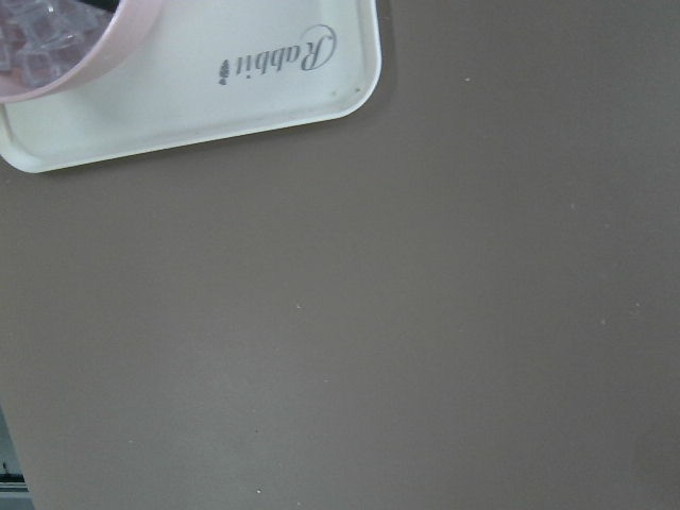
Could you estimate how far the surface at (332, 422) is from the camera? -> 16.0 inches.
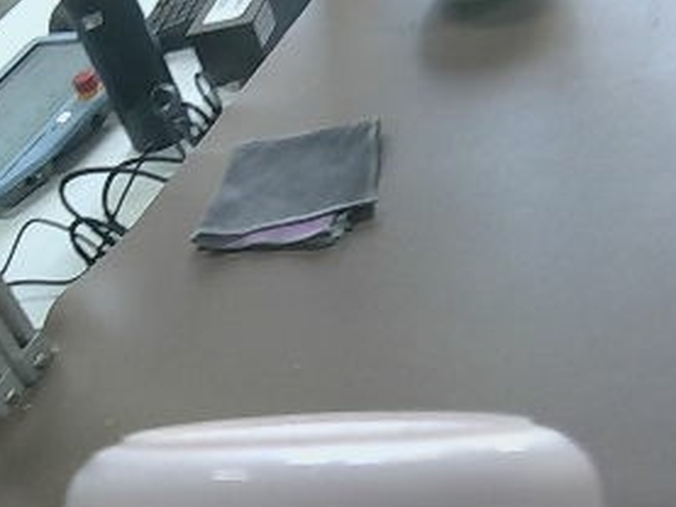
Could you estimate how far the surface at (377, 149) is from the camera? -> 35.6 inches.
